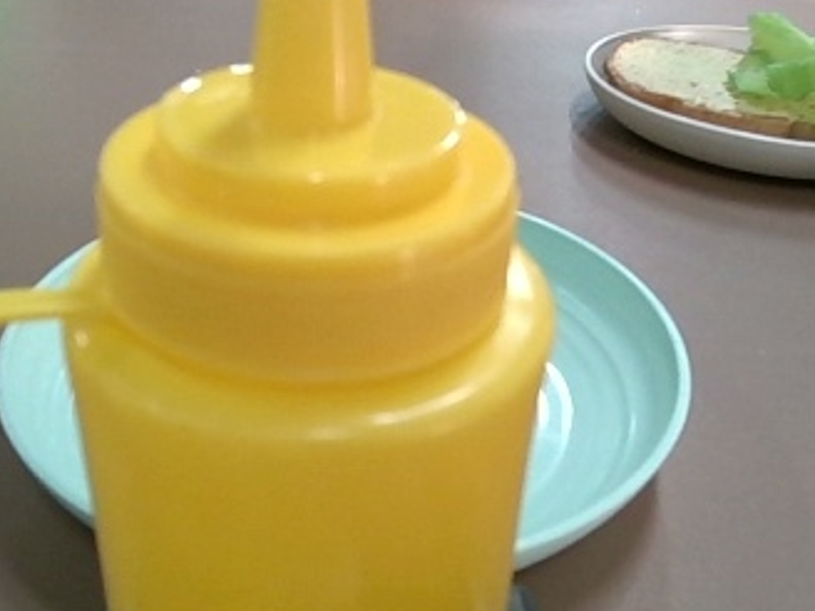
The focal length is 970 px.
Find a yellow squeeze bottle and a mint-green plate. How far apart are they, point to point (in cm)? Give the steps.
Yellow squeeze bottle: at (314, 324), depth ≈ 7.1 cm
Mint-green plate: at (617, 391), depth ≈ 28.7 cm
Gap across the image ≈ 7.8 cm
Depth gap = 28.7 − 7.1 = 21.6 cm
Total distance = √(gap across the image² + depth gap²) = √(7.8² + 21.6²) = 23.0 cm
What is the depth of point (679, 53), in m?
0.549
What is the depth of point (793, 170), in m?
0.452
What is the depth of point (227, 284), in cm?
6.9
